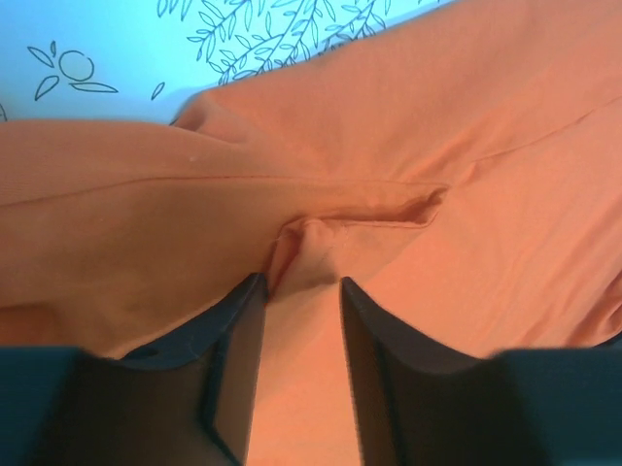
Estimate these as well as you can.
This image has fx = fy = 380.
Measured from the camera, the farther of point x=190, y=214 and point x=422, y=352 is point x=190, y=214.
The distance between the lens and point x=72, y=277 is 4.4 in.
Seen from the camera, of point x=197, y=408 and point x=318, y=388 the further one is point x=318, y=388.
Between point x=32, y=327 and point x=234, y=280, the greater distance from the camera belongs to point x=234, y=280.
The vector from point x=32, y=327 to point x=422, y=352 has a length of 4.4 in.
